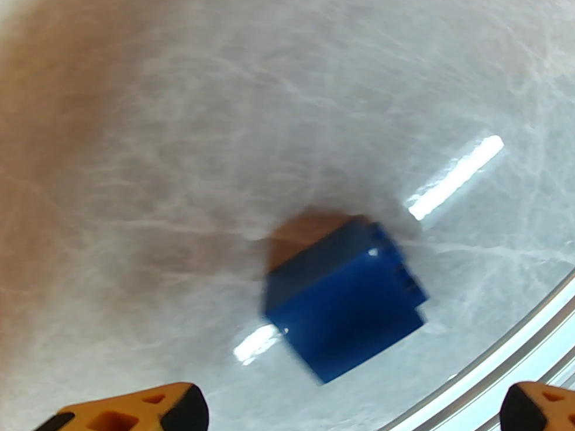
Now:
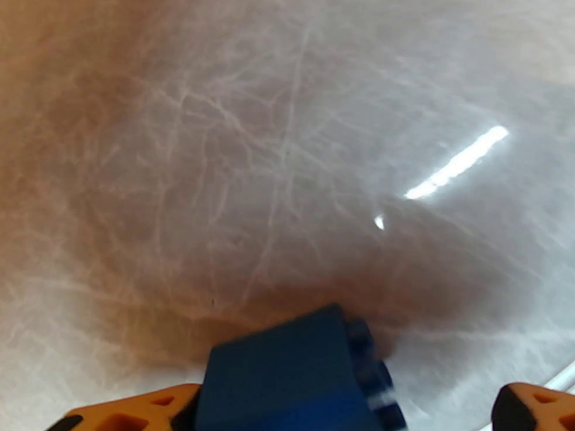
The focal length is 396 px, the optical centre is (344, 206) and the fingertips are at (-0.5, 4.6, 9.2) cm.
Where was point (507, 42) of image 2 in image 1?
[470, 27]
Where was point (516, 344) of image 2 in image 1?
[510, 259]
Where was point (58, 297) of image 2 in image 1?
[135, 236]
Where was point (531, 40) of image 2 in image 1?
[487, 24]
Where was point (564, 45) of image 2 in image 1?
[513, 26]
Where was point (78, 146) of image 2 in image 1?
[168, 108]
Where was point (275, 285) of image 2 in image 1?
[321, 205]
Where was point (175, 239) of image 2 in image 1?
[245, 174]
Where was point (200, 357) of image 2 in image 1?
[260, 276]
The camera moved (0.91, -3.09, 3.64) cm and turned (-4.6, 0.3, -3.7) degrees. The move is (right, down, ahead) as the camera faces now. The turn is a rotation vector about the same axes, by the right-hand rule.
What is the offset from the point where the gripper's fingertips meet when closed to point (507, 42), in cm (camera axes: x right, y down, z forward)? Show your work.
In image 1: (470, 27)
Lens distortion: too large to triangulate
Depth by eye ≈ 8.5 cm
Right of the camera ≈ 4.0 cm
Down from the camera ≈ -4.1 cm
From the fingertips = (right, down, depth) − fingertips = (4.0, -4.1, 8.5) − (-0.5, 4.6, 9.2) = (4.5, -8.7, -0.7) cm
Would closing now pinch that exact spot? no
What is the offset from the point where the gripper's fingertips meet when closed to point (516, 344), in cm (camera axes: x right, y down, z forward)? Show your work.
In image 1: (510, 259)
Lens distortion: too large to triangulate
Depth by eye ≈ 11.3 cm
Right of the camera ≈ 5.6 cm
Down from the camera ≈ 4.5 cm
From the fingertips = (right, down, depth) − fingertips = (5.6, 4.5, 11.3) − (-0.5, 4.6, 9.2) = (6.1, -0.1, 2.1) cm
Would closing now pinch that exact spot? no
